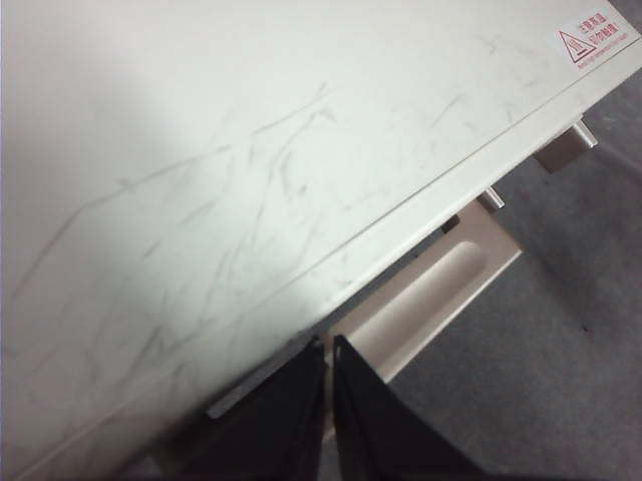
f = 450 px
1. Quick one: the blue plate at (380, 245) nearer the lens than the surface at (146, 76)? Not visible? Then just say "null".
null
